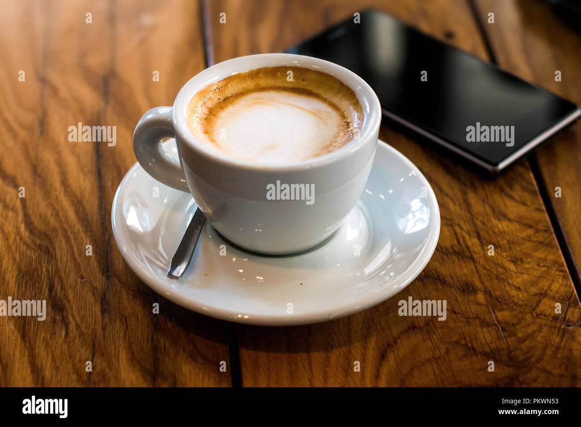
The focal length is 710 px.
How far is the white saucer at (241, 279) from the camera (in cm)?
29.5
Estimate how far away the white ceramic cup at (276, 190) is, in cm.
28.4
